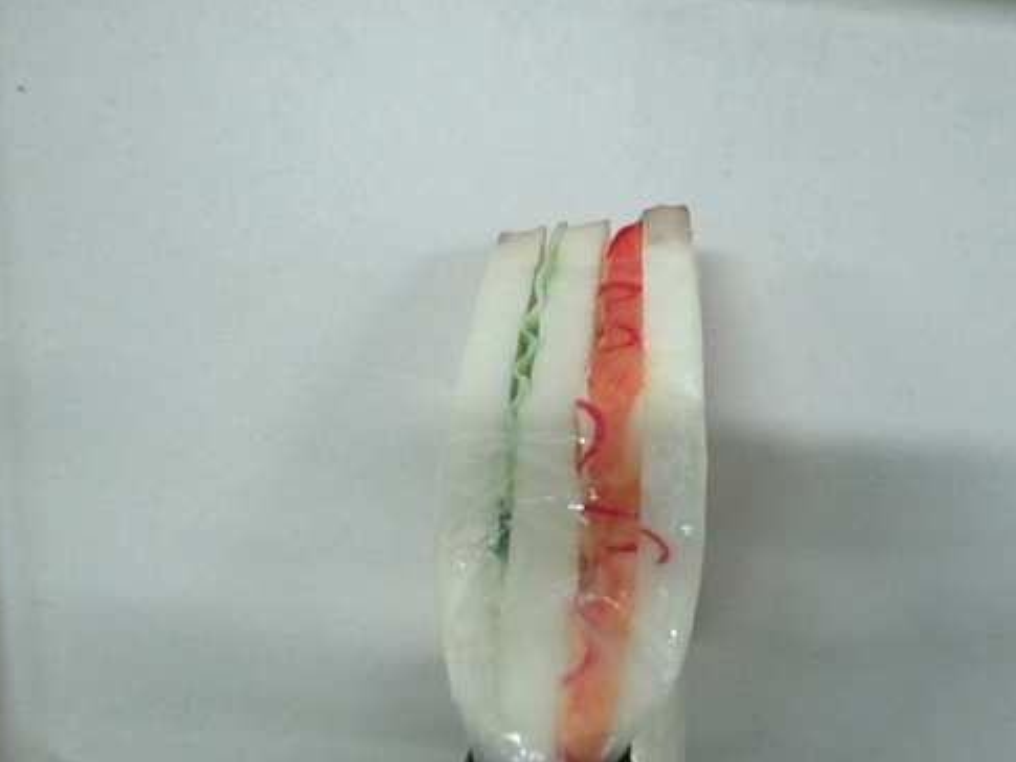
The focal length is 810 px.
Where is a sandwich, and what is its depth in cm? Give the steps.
Position in the image: (575, 589)
Edges: (443, 531), (705, 539)
Apparent span = sqrt((705 - 443)**2 + (539 - 531)**2) = 262 px
Real span ~ 4.7 cm
Depth = focal length * real span / apparent span = 810 * 4.7 / 262 = 14.5 cm
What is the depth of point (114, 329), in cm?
22.5
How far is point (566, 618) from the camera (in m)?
0.136
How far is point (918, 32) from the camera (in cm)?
20.8
